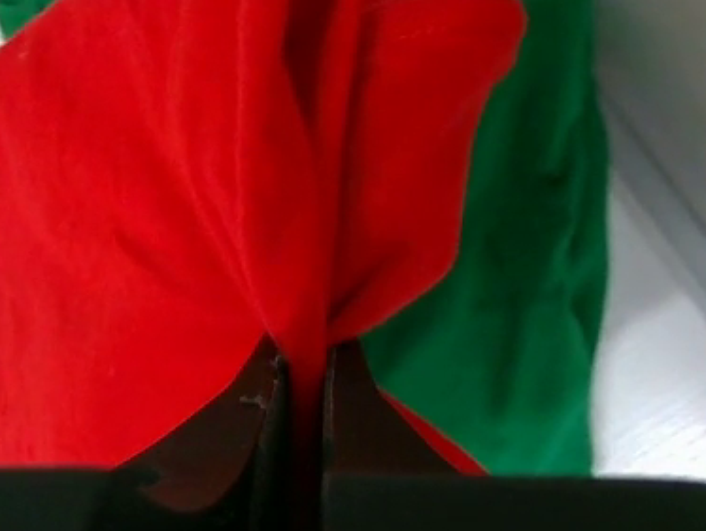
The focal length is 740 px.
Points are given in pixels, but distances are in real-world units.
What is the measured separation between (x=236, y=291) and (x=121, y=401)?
1.68 inches

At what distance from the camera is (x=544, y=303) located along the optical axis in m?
0.256

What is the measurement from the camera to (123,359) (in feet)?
0.521

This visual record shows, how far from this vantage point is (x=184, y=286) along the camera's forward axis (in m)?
0.149

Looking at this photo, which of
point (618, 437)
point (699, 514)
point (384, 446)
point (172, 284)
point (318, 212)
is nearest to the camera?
point (699, 514)

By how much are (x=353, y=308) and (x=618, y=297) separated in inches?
7.37

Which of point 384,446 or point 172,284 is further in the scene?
point 172,284

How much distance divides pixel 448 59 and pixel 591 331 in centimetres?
17.8

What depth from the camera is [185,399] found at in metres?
0.152

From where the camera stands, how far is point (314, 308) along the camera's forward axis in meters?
0.122

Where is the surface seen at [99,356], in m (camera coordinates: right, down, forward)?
(-0.056, 0.020, 0.163)

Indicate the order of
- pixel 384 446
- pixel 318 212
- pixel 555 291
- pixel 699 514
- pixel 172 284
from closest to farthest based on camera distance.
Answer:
pixel 699 514 < pixel 384 446 < pixel 318 212 < pixel 172 284 < pixel 555 291

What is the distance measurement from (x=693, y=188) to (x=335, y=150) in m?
0.200

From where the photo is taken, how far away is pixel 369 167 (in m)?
0.124

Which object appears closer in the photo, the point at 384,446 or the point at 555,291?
the point at 384,446

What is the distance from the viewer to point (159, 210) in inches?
5.89

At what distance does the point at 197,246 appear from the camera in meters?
0.145

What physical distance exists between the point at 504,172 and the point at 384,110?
139 millimetres

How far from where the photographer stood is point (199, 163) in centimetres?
13.4

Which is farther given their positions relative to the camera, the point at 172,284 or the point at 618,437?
the point at 618,437

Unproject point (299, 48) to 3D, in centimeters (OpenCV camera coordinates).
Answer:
(-0.9, -3.6, 12.1)

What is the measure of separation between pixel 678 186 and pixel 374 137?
0.639 feet

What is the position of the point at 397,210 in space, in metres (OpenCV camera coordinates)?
(0.007, -0.009, 0.125)
